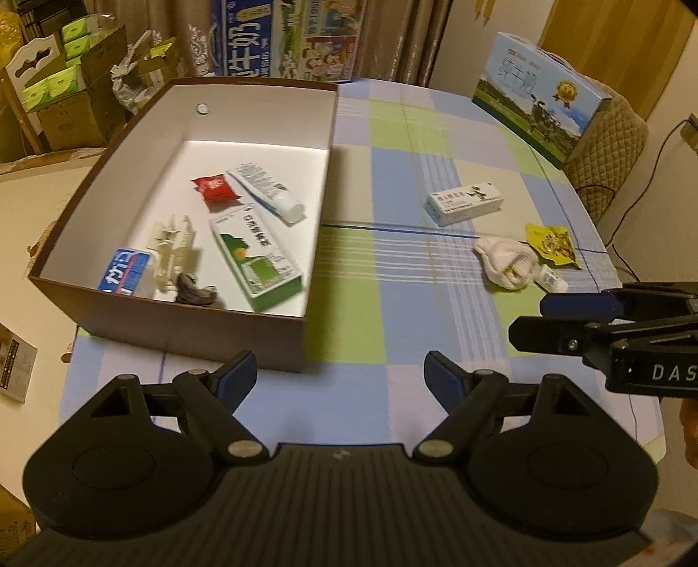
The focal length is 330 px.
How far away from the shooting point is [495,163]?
0.520m

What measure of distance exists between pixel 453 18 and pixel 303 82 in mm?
1154

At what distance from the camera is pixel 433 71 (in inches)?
51.01

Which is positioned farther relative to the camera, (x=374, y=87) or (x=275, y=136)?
(x=374, y=87)

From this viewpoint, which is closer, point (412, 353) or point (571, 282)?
point (412, 353)

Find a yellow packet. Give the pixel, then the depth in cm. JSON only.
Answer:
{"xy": [552, 244], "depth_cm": 41.4}

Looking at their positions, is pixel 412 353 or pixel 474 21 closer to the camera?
pixel 412 353

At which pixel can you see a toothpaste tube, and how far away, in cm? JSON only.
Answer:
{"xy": [266, 192], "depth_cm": 37.9}

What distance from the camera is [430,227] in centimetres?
41.0

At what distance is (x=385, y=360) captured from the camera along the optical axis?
30.6cm

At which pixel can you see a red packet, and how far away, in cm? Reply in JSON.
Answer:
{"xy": [216, 188], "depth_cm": 37.2}

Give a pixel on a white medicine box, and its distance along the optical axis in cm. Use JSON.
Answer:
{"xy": [464, 202], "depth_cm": 40.8}

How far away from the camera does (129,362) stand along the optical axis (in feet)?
0.864

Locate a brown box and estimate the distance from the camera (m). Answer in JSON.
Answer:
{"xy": [183, 325], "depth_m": 0.213}

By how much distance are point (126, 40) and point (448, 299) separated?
1446mm

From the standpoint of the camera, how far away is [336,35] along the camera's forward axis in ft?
1.620

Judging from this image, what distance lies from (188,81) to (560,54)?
0.811 meters

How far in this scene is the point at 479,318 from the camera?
34.5 cm

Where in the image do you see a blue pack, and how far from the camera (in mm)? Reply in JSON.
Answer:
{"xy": [124, 271], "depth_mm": 281}

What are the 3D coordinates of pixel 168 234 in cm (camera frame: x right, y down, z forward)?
(-17.8, -4.3, 30.0)

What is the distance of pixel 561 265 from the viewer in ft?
1.343

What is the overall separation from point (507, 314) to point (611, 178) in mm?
826

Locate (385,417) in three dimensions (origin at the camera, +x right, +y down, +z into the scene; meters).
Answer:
(0.040, 0.128, 0.274)
